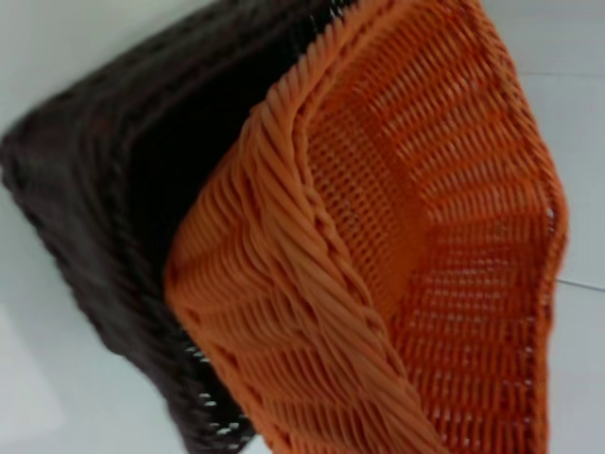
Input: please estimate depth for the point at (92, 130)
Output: 17.5 centimetres.
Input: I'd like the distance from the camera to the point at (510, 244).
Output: 37.8 centimetres.
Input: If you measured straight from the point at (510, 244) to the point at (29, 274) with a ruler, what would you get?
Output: 28.4 centimetres.
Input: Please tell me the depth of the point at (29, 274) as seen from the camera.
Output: 27.0 centimetres.
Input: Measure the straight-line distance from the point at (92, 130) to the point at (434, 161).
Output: 26.3 centimetres.
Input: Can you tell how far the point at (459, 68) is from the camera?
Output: 35.5 centimetres.
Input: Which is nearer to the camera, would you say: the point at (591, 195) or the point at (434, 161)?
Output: The point at (434, 161).
